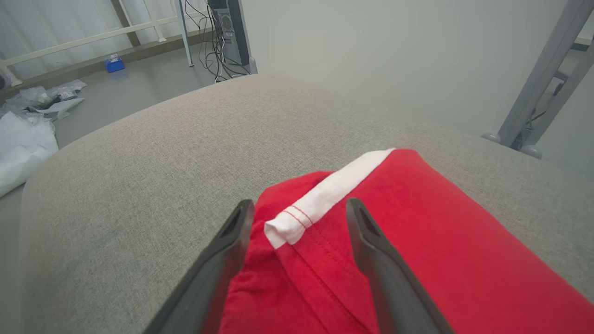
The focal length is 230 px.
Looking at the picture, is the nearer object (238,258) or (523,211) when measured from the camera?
(238,258)

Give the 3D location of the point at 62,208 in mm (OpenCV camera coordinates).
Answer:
(-257, 26, 243)

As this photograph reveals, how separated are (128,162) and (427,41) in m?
0.600

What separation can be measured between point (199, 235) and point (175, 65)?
2018mm

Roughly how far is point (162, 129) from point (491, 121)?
0.622 m

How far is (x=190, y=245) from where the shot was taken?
0.598 feet

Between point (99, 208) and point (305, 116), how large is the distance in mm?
260

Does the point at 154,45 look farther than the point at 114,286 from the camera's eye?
Yes

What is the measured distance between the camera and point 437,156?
0.770ft

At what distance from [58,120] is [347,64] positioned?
4.833 feet

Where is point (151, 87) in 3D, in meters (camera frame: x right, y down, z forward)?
(-0.915, -0.617, 1.437)

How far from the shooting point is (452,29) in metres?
0.440

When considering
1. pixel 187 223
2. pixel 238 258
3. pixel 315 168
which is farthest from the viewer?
pixel 315 168

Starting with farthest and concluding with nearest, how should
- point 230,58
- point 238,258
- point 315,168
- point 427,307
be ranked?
point 230,58 > point 315,168 > point 238,258 > point 427,307

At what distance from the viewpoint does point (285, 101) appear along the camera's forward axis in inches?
14.31

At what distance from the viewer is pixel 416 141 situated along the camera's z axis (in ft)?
0.853

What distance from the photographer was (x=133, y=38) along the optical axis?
1743mm

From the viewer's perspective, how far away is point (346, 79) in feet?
2.286

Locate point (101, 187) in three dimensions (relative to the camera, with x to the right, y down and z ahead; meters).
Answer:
(-0.218, 0.003, 0.252)

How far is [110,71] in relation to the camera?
5.396 ft

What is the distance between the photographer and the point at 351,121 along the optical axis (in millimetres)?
301

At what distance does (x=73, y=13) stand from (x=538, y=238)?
7.960 feet

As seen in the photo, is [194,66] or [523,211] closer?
[523,211]
